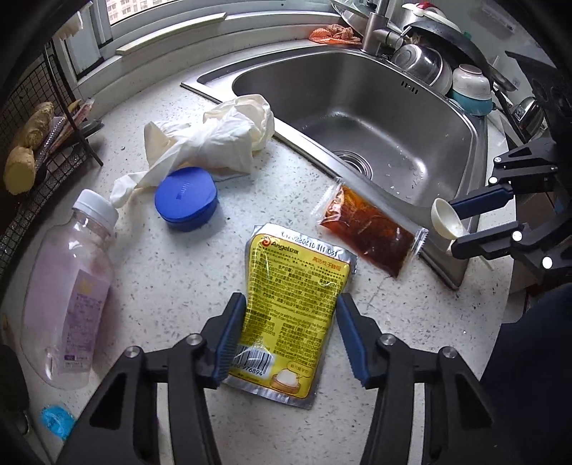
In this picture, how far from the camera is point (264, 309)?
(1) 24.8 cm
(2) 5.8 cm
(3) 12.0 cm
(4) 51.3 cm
3
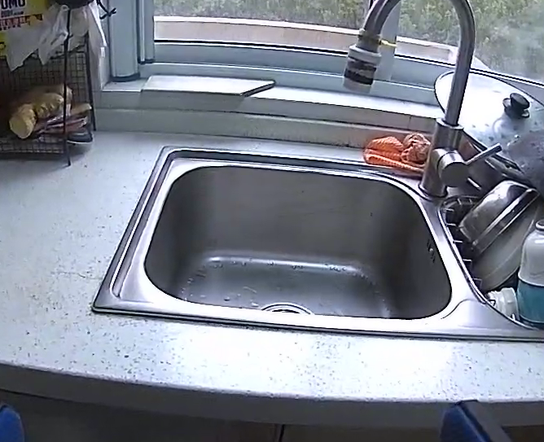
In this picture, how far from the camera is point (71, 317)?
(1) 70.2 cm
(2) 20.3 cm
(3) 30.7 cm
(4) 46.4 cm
4
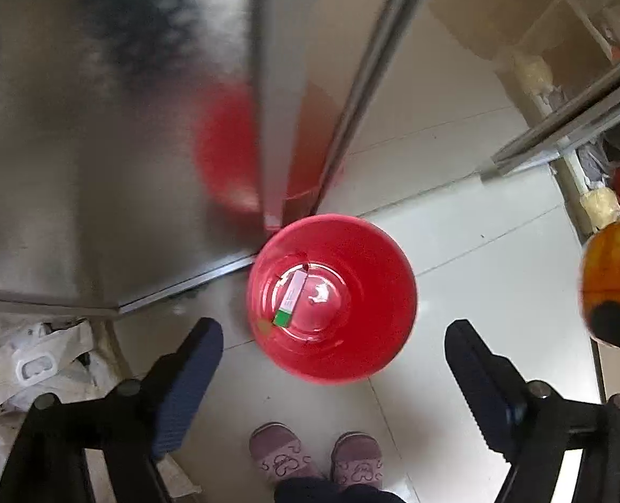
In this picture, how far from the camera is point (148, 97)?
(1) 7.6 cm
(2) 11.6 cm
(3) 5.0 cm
2
